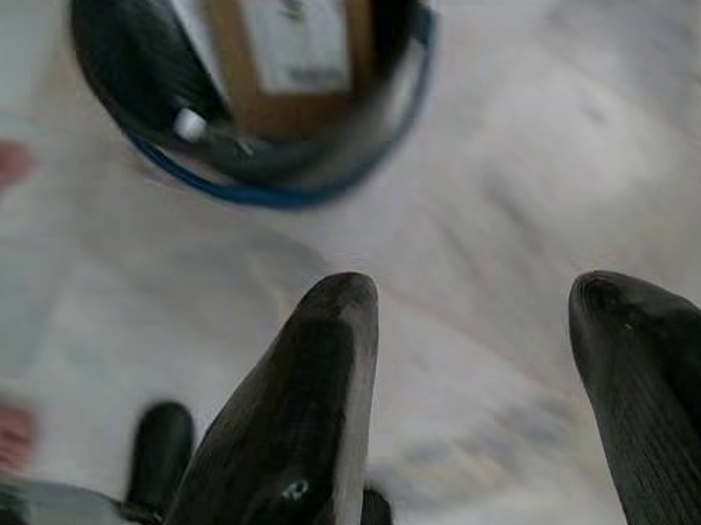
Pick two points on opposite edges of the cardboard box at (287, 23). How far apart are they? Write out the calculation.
True size: about 13.8 cm
Endpoints: (211, 29), (369, 17)
Size in the image = sqrt((369 - 211)^2 + (29 - 17)^2) = 158 px
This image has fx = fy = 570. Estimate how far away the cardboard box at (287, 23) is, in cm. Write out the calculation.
Depth = focal length * true size / size in the image = 570 * 13.8 / 158 = 49.8 cm
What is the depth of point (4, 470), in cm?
61.6
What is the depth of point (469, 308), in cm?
66.2
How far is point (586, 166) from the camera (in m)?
0.693
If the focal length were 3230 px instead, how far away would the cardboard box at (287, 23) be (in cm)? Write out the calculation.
Depth = focal length * true size / size in the image = 3230 * 13.8 / 158 = 282.1 cm
